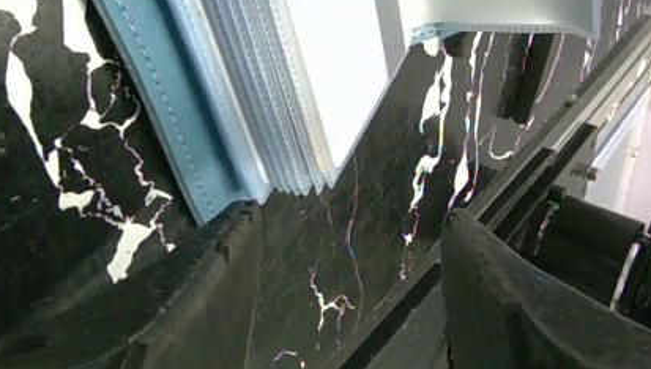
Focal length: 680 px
### The point at (278, 287) to the point at (525, 330), how far?
(1) 25.5 cm
(2) 7.8 cm
(3) 14.1 cm
(3) 14.1 cm

### The point at (587, 264): less than 70 cm from camera?
(1) Yes
(2) No
(1) Yes

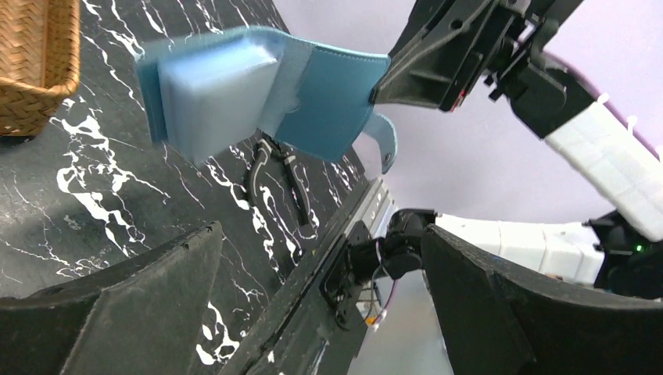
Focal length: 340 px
### The point at (24, 80) to the point at (553, 73), how far?
(1) 64.6 cm
(2) 44.9 cm
(2) 44.9 cm

### The point at (578, 153): less than 50 cm from camera?
(1) Yes
(2) No
(1) Yes

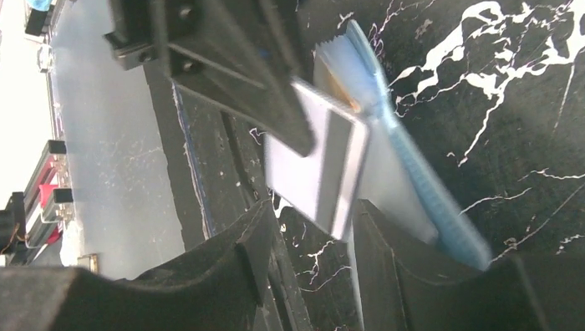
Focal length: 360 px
### The point at (329, 38) to the point at (464, 190), how far?
(1) 3.1 cm
(2) 6.8 cm
(3) 14.7 cm
(3) 14.7 cm

### The point at (329, 38): less than 10 cm from camera?
(1) Yes
(2) No
(2) No

